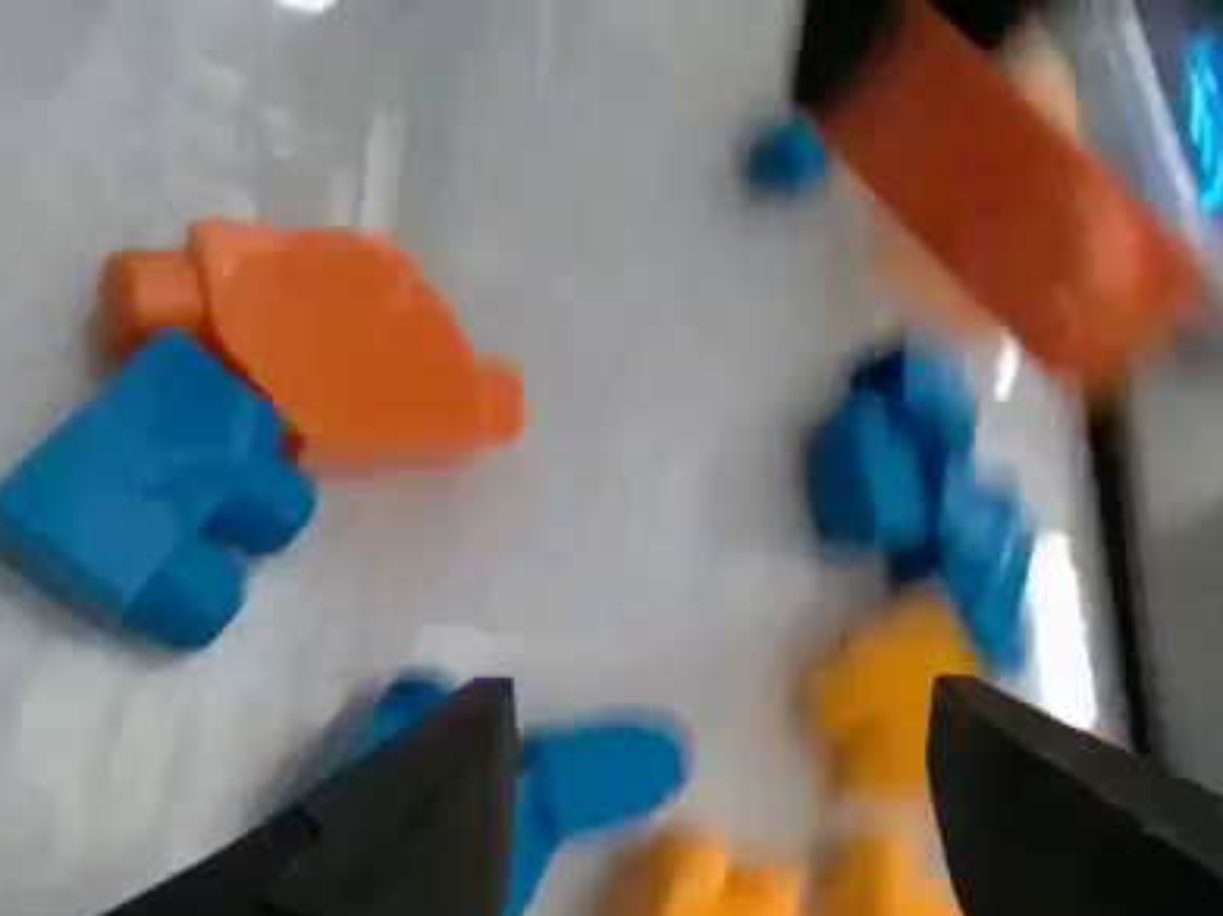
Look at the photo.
<question>The blue block at (x=158, y=487) should sit in the middle of the final image. Trimming is not allowed, only adding canvas: which side, left or right?
A) right
B) left</question>
<answer>B</answer>
<question>If you crop this photo from the top edge downward, is the blue block at (x=158, y=487) the last of the two to be cut away, compared with the orange block at (x=327, y=330)?
A) yes
B) no</question>
<answer>A</answer>
<question>To drag a selection box from the center of the blue block at (x=158, y=487) to the center of the orange block at (x=327, y=330) in top-origin pixel coordinates, would the y displacement be negative or positive?
A) negative
B) positive</question>
<answer>A</answer>
